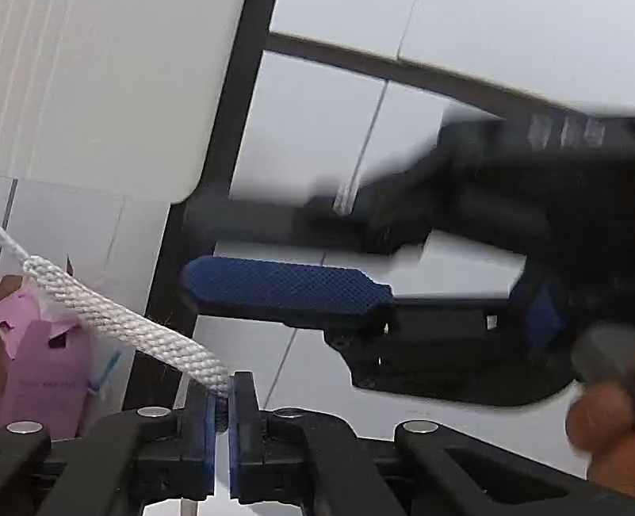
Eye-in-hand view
is pixel 627,227 further away than 0.3 m from cam no
If you measured from the camera, how much farther would pixel 262,345 be than pixel 26,51? about 0.393 m
Compute the depth of pixel 597,179 in camera coordinates. about 0.114 m
Now find how far pixel 26,51 is from pixel 97,26. about 0.048 m
depth from camera for pixel 24,317 about 0.787 m
If I'm looking through this camera, how far away is pixel 154,32? about 0.353 m
Depth to pixel 97,26, please. about 0.320 m
